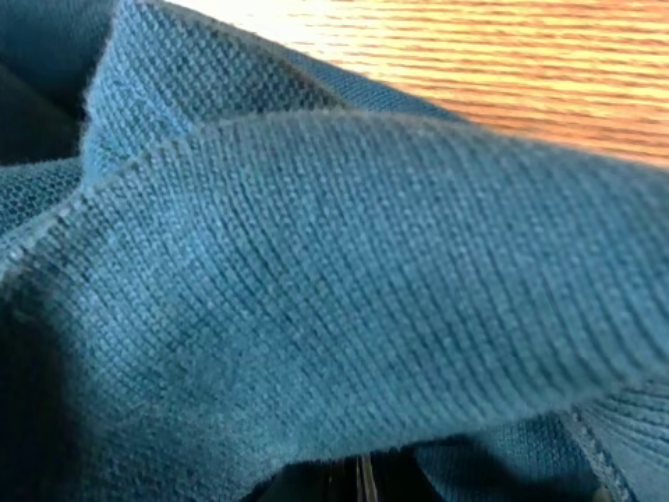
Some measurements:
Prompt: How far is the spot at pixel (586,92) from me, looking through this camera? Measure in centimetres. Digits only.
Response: 8.9

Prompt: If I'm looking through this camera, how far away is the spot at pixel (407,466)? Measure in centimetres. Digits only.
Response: 6.3

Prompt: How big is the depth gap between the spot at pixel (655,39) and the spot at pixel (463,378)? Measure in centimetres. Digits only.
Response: 2.9

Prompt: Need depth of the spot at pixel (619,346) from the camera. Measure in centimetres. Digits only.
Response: 4.9

